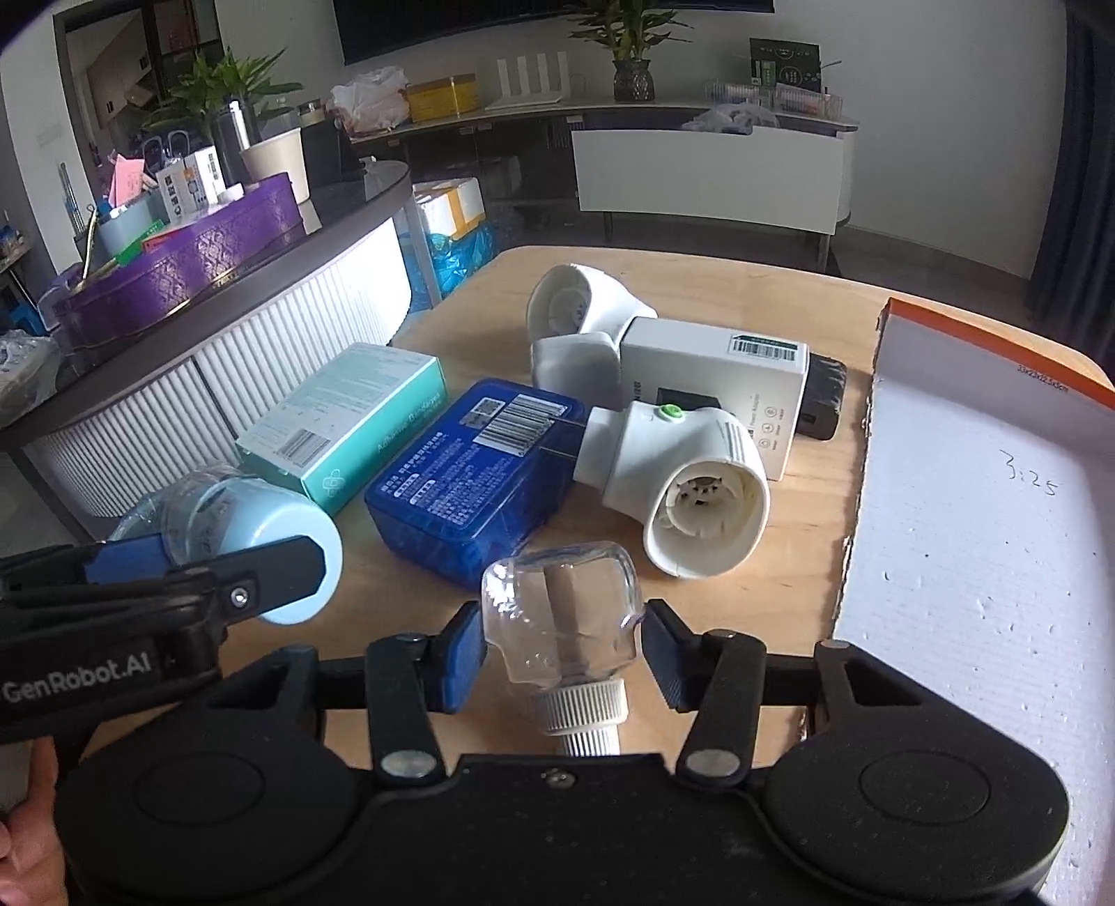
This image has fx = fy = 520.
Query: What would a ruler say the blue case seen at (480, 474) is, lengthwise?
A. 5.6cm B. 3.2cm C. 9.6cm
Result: C
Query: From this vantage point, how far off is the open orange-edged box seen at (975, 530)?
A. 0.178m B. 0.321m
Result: A
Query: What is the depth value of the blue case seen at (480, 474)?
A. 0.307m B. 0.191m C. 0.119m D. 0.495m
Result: B
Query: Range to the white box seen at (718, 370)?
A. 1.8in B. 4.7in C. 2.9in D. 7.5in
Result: D
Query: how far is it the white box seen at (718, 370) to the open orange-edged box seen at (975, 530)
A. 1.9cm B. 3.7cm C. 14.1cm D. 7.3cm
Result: C
